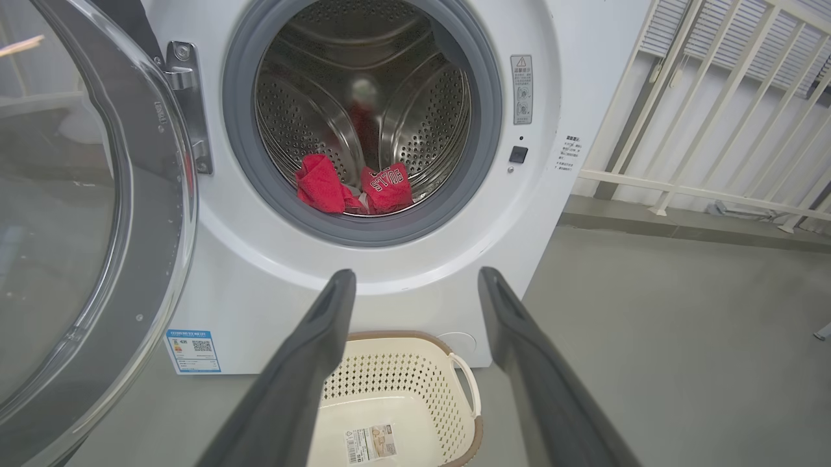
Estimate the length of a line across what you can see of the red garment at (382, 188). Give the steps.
Actual size ≈ 7.1 cm
Opposite edges: (365, 192), (409, 184)
Apparent size = sqrt((409 - 365)^2 + (192 - 184)^2) = 45 px
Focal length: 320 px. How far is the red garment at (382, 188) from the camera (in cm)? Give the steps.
Distance = focal length * actual size / apparent size = 320 * 7.1 / 45 = 50.5 cm
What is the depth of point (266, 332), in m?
0.52
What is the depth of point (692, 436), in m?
0.69
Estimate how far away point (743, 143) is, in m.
1.45
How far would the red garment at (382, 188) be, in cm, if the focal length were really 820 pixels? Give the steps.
Distance = focal length * actual size / apparent size = 820 * 7.1 / 45 = 129.4 cm
